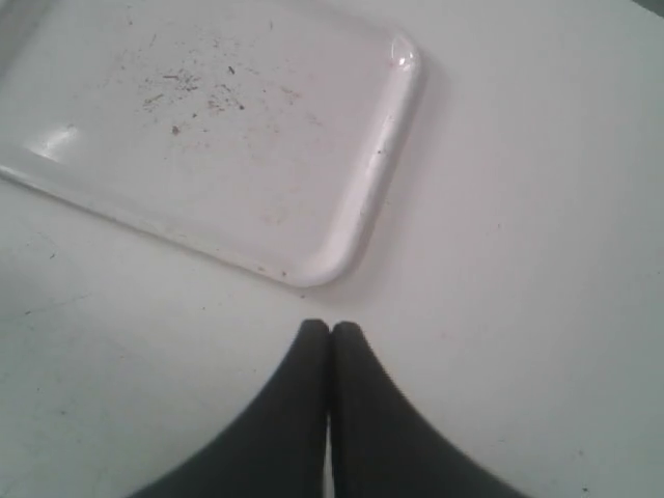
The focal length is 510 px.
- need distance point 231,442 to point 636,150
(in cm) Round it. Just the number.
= 38
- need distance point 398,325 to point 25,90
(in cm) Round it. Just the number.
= 27
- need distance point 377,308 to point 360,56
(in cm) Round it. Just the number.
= 17
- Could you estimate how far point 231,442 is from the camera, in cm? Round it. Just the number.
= 7
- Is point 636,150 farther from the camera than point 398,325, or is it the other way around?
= point 636,150
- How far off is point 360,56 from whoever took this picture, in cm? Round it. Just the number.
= 35
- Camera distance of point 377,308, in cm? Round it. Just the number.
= 30
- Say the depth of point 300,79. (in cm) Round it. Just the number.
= 34
